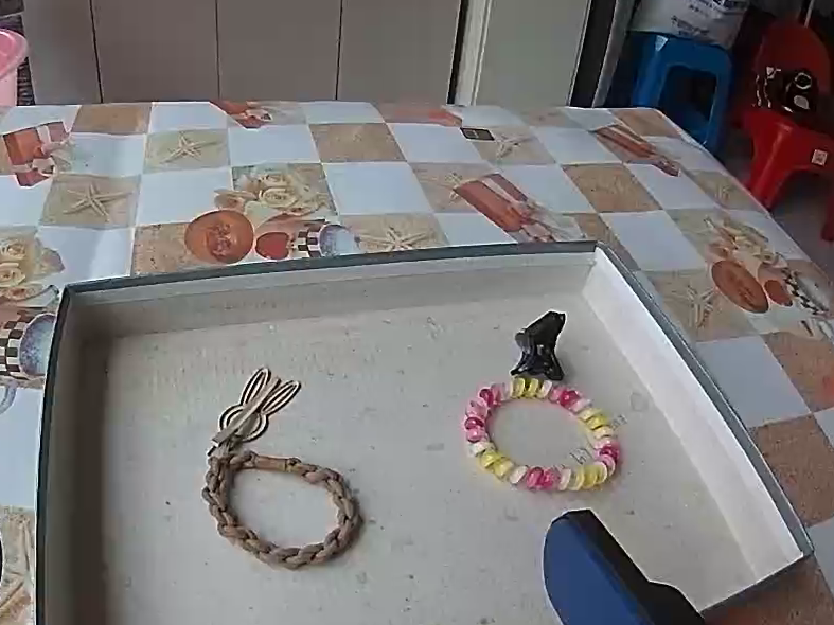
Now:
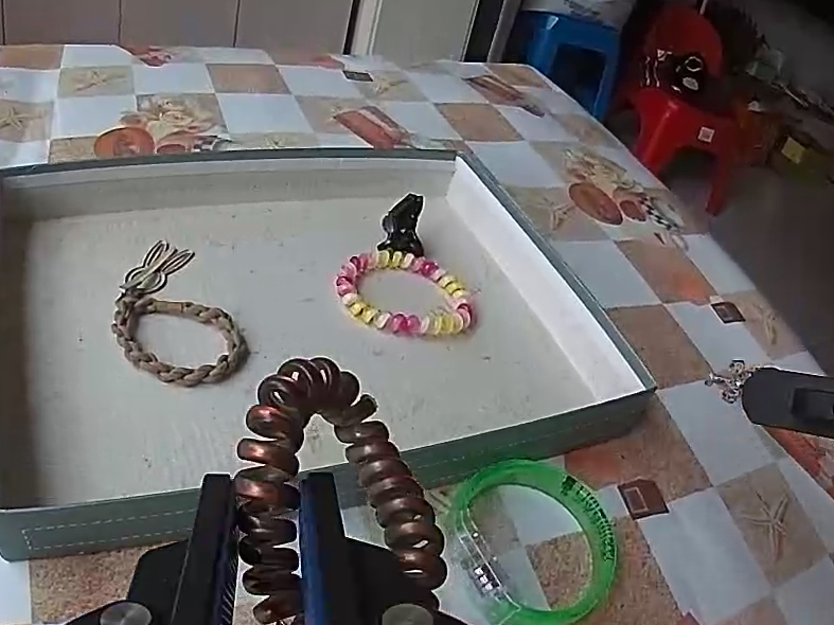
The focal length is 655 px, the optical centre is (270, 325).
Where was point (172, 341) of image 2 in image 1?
[273, 510]
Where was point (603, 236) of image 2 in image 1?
[750, 330]
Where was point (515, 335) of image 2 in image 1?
[664, 483]
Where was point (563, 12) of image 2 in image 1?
[671, 31]
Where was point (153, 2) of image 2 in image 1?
[251, 34]
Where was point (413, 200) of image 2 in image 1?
[554, 319]
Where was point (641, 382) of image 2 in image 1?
[798, 545]
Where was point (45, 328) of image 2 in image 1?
[126, 486]
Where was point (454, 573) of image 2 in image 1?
out of view
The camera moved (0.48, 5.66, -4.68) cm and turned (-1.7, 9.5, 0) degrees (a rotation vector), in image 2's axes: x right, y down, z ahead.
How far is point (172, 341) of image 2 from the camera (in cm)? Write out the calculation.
In image 1: (273, 510)
Lens distortion: small
With the camera's turn undone = (273, 510) rotated by (1.7, -9.5, 0) degrees = (164, 491)
Shift in y = 491 - 341 = 150 px
Pixels from centre = 491 - 325 = 166 px
Depth = (focal length * move down - pixels from centre * move ahead) / shift = (655 * 5.66 - 166 * (-4.68)) / 150 = (3707.3 - (-776.88)) / 150 = 4484.18 / 150 = 29.9 cm
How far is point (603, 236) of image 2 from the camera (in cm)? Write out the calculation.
In image 1: (750, 330)
Lens distortion: too large to triangulate
Estimated depth ~ 42.5 cm
